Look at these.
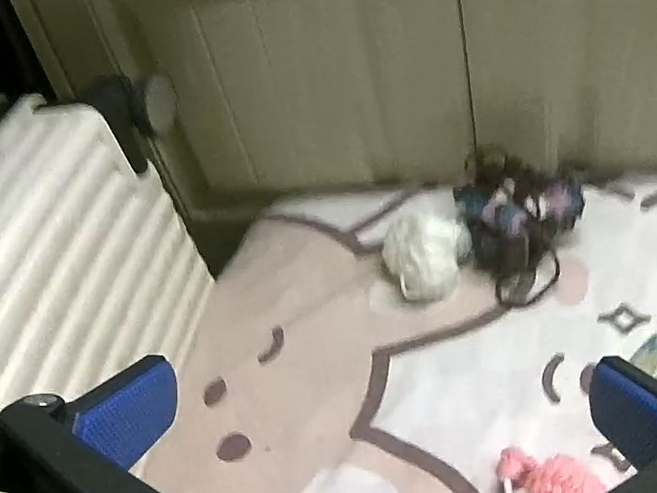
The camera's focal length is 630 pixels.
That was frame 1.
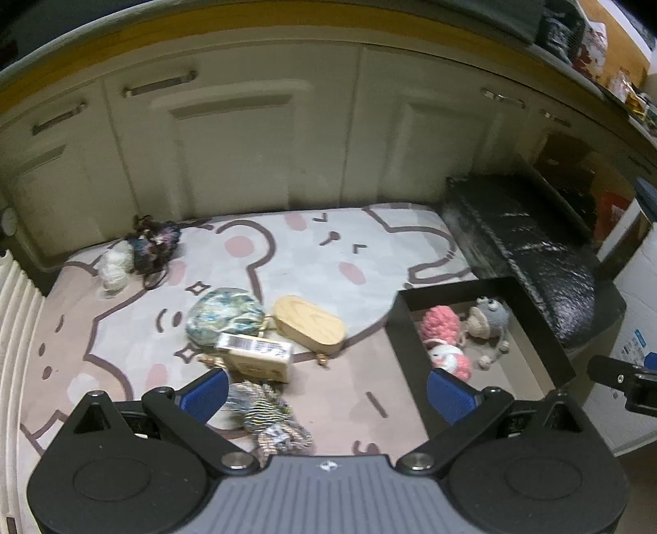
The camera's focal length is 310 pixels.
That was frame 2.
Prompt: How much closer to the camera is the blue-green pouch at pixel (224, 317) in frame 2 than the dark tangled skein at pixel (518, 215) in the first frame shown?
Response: 101 mm

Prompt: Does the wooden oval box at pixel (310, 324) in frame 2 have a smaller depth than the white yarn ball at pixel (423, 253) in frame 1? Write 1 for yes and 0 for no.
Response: 1

